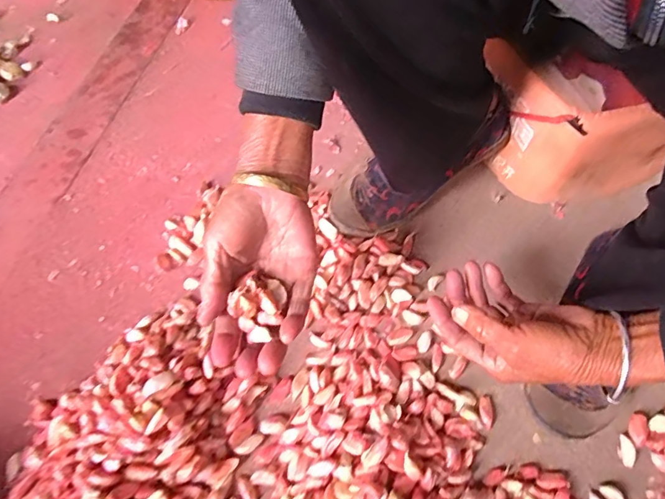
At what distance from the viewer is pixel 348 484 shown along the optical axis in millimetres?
397

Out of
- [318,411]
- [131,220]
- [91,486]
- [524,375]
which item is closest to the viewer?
[524,375]

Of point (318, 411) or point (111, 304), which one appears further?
point (111, 304)

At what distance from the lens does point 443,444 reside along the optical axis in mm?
410

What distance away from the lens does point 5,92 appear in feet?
2.16

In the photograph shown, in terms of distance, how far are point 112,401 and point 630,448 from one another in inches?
18.17

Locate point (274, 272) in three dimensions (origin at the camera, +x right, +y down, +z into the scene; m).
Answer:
(-0.044, 0.018, 0.382)

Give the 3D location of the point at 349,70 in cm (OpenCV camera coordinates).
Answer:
(1.2, -11.0, 27.6)

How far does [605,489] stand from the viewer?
39.0 cm

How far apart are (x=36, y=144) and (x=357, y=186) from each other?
0.40m

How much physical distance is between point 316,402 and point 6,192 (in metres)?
0.44

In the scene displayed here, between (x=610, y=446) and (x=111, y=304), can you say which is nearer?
(x=610, y=446)

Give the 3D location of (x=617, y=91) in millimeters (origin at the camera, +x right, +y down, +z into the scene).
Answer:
(281, -155, 406)

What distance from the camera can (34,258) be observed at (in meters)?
0.54

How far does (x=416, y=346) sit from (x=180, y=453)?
22.8 cm

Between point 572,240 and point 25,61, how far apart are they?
767 mm

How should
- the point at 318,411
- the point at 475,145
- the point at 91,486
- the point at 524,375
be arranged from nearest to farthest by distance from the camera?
the point at 524,375, the point at 91,486, the point at 318,411, the point at 475,145

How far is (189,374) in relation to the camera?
43.0 centimetres

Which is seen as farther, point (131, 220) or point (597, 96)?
point (131, 220)

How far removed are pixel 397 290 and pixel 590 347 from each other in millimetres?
210

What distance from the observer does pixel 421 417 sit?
0.42m

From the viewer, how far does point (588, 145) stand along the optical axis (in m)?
0.42

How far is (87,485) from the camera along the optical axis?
1.268ft
